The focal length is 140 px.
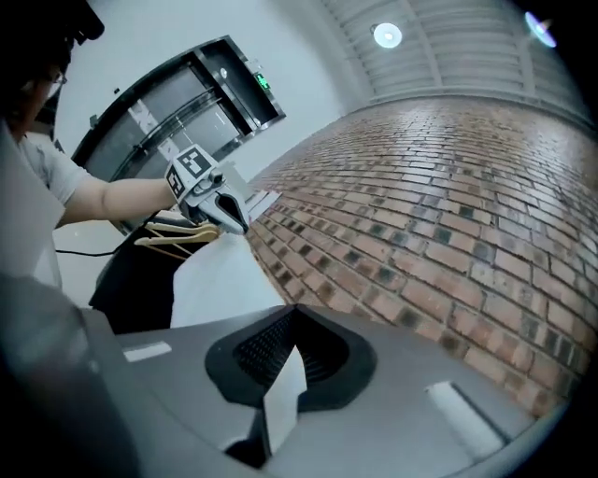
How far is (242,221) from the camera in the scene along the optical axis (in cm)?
27.4

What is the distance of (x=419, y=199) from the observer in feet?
1.254

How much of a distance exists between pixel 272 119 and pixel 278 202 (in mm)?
2161

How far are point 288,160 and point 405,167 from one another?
1.561 m

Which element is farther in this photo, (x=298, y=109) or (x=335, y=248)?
(x=298, y=109)

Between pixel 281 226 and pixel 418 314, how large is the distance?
2.065 ft

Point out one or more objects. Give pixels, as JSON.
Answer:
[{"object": "cloth", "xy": [215, 280]}]

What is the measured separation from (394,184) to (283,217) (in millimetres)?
552

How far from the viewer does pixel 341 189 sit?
652 mm

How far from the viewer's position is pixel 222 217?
248mm

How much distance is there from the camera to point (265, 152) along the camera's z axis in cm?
222.6

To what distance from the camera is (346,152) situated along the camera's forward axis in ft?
3.139

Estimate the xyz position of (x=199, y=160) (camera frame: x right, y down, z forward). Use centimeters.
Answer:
(-17.9, -13.9, 20.8)

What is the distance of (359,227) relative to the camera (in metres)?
0.450

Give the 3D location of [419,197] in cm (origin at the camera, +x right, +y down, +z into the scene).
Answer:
(41.4, -13.4, 38.7)

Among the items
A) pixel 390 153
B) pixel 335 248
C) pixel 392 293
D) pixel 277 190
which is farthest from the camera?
pixel 277 190

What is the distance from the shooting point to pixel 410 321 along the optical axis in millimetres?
217

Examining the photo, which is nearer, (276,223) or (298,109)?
(276,223)
